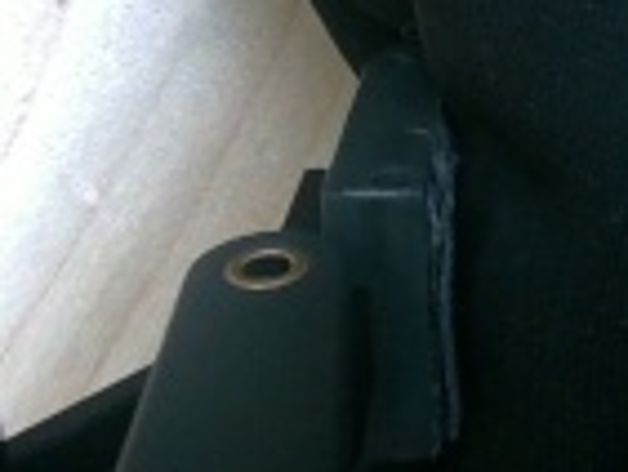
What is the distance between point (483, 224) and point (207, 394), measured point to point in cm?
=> Close to 3.2 cm.
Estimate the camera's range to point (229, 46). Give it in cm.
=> That's 14.2 cm.
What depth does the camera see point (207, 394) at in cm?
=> That's 6.7 cm.
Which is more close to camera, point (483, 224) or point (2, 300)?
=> Closer: point (483, 224)
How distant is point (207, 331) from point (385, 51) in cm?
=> 4.8 cm or so.
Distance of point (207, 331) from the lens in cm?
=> About 7.3 cm from the camera.
